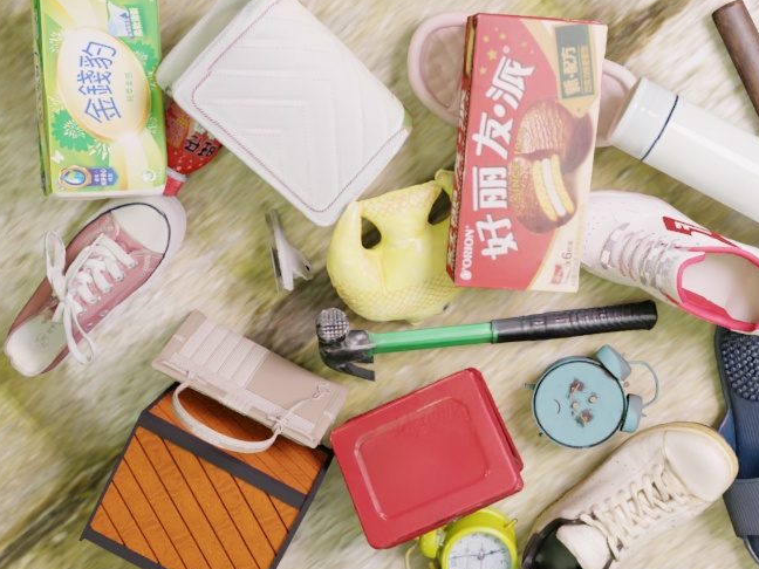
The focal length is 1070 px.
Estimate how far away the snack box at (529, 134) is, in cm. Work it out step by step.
Edge pixels: (538, 18), (511, 289)
True size across the line of sight ≈ 23.8 cm
Apparent size = sqrt((538 - 511)^2 + (289 - 18)^2) = 272 px
Distance from the camera = focal length * true size / apparent size = 1070 * 23.8 / 272 = 93.6 cm
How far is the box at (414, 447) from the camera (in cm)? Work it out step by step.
Edge pixels: (348, 492), (505, 423)
True size across the line of sight ≈ 16.2 cm
Apparent size = sqrt((505 - 348)^2 + (492 - 423)^2) = 171 px
Distance from the camera = focal length * true size / apparent size = 1070 * 16.2 / 171 = 101.4 cm
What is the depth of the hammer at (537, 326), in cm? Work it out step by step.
Edge pixels: (316, 337), (650, 329)
True size across the line of sight ≈ 31.4 cm
Apparent size = sqrt((650 - 316)^2 + (337 - 329)^2) = 334 px
Distance from the camera = focal length * true size / apparent size = 1070 * 31.4 / 334 = 100.6 cm
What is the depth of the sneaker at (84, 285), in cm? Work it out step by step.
Edge pixels: (165, 195), (21, 374)
True size across the line of sight ≈ 22.2 cm
Apparent size = sqrt((165 - 21)^2 + (374 - 195)^2) = 230 px
Distance from the camera = focal length * true size / apparent size = 1070 * 22.2 / 230 = 103.3 cm
